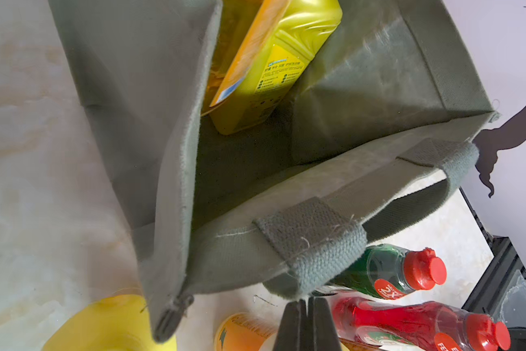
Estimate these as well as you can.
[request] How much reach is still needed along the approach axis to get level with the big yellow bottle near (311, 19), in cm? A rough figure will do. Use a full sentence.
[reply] The approach depth from the fingertips to the big yellow bottle near (311, 19) is about 20 cm.
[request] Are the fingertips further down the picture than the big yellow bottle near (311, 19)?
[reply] Yes.
